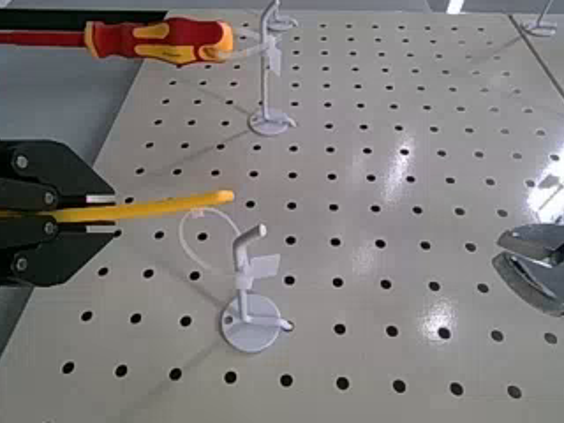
Estimate the real-world distance between point (x=390, y=194) and point (x=39, y=332). Measure in centimetres. Answer: Around 23.7 centimetres.
please estimate depth for point (x=39, y=332)
Measure in centimetres. Answer: 20.8 centimetres, roughly.
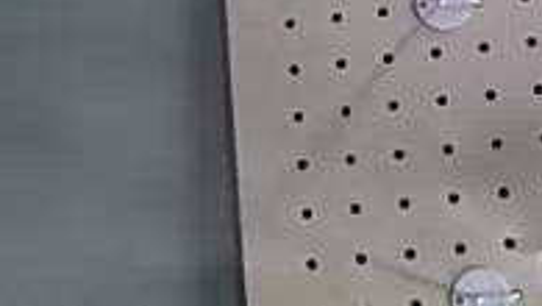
Estimate the real-world distance between point (x=87, y=143) and point (x=37, y=301). Measure in centimetres. Answer: Around 10.5 centimetres.
please estimate depth for point (x=37, y=301)
Measure in centimetres. Answer: 42.4 centimetres, roughly.
